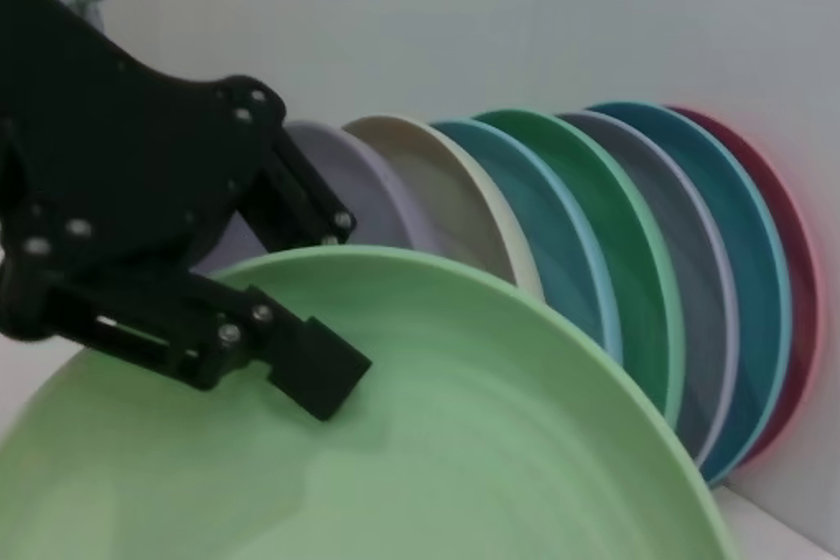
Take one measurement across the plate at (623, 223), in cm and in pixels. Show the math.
Physical size ≈ 12.1 cm
Opposite edges: (534, 112), (684, 369)
Size in the image = √((684 - 534)² + (369 - 112)²) = 298 px
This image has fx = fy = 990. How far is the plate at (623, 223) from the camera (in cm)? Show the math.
Depth = focal length · physical size / size in the image = 990 · 12.1 / 298 = 40.2 cm
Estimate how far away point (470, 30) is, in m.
0.612
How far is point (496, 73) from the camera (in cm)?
60.0
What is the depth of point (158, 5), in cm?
88.2
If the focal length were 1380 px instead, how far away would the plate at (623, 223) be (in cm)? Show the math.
Depth = focal length · physical size / size in the image = 1380 · 12.1 / 298 = 56.0 cm
